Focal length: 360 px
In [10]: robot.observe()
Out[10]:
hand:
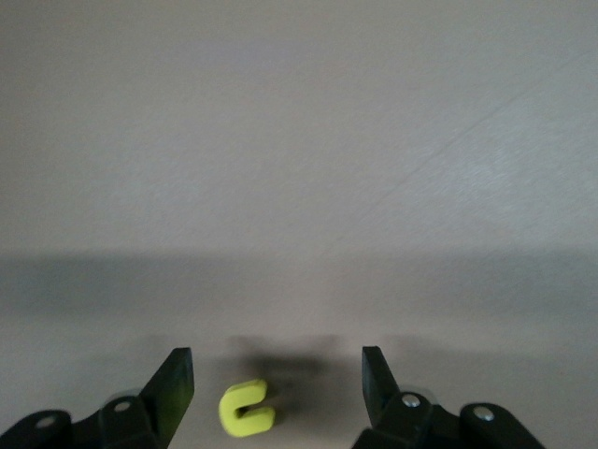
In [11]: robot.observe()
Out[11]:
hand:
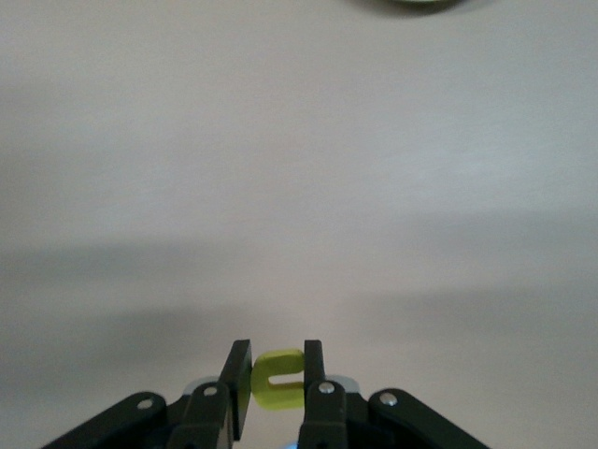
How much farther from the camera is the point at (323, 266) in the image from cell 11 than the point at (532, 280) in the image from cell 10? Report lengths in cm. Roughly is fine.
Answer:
13 centimetres
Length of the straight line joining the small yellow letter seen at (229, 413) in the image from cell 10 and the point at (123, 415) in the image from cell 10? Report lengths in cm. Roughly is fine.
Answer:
approximately 8 centimetres
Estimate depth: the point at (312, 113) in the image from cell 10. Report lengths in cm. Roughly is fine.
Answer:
approximately 19 centimetres
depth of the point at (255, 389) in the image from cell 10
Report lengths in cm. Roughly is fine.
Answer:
approximately 18 centimetres
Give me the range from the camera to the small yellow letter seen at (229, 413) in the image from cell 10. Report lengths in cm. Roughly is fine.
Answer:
approximately 18 centimetres
